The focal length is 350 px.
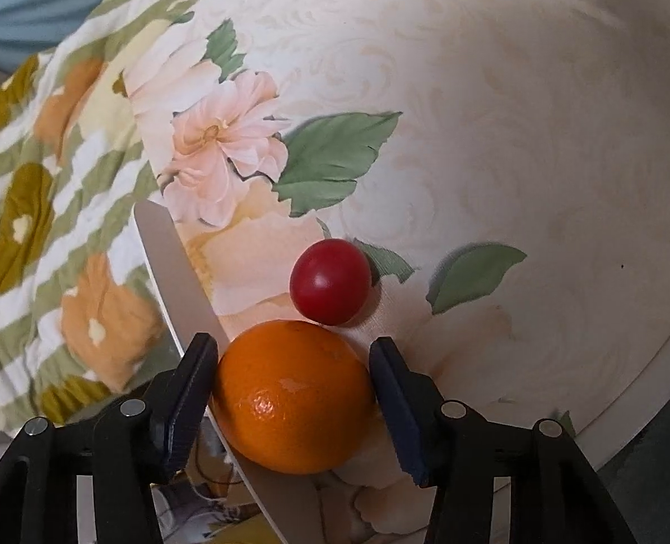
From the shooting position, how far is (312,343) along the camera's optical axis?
10.5cm

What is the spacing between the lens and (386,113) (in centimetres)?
15.2

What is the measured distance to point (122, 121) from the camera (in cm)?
49.0

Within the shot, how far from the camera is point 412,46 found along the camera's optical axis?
0.502 ft

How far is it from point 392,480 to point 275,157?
6.30 inches

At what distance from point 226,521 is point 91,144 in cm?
109.3

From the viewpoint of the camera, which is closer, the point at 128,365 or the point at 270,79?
the point at 270,79

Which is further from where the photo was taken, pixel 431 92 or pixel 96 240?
pixel 96 240

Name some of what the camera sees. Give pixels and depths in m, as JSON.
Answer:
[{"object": "orange", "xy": [294, 396], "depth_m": 0.090}, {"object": "small red fruit", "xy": [330, 282], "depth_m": 0.125}]

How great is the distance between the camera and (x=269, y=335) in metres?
0.108

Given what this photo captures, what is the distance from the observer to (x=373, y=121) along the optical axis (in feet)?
0.504

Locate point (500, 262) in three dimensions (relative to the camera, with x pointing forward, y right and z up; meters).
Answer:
(0.128, 0.067, 0.003)

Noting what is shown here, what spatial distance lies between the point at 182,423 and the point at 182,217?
0.426 ft

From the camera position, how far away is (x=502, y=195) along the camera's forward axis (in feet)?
0.430

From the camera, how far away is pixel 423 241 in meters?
0.139

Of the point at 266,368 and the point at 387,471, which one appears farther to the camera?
the point at 387,471

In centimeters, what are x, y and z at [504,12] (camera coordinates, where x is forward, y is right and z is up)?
(13.8, 10.4, 14.5)

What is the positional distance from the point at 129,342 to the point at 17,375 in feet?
1.214
